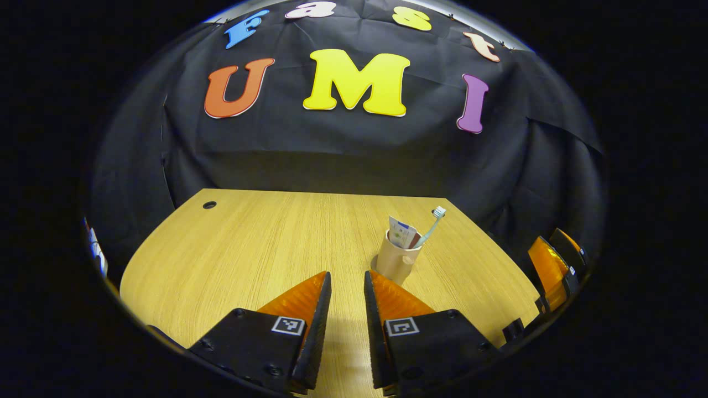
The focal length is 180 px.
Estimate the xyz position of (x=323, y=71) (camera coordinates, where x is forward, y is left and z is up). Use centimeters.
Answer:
(37.6, 8.2, 44.7)

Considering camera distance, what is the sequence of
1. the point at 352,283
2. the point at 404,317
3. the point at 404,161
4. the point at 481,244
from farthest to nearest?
the point at 404,161 → the point at 481,244 → the point at 352,283 → the point at 404,317

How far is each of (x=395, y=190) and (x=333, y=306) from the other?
0.483 m

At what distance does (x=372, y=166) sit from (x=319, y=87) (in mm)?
335

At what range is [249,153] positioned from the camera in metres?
0.487

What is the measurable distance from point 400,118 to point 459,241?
44.8 cm

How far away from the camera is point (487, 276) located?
0.292 m

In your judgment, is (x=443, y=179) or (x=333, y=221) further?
(x=443, y=179)

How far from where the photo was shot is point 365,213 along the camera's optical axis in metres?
0.513

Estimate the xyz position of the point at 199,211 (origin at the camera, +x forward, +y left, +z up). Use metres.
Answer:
(0.393, 0.467, -0.028)

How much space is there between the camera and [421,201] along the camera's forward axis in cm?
61.4

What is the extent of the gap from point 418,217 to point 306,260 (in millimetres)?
359

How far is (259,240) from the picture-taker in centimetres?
35.5

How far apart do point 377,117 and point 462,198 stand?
0.509 m

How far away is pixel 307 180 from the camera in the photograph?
55.9 centimetres

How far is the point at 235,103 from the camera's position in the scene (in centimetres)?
39.3

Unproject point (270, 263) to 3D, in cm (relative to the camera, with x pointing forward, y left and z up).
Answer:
(30.4, 16.0, -13.4)

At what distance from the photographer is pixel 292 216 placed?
1.476 feet

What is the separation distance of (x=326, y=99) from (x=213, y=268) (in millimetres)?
567

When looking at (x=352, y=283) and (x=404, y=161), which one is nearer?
(x=352, y=283)

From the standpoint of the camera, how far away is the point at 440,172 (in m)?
0.584

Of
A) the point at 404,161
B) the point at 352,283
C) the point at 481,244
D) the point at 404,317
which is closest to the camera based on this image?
the point at 404,317
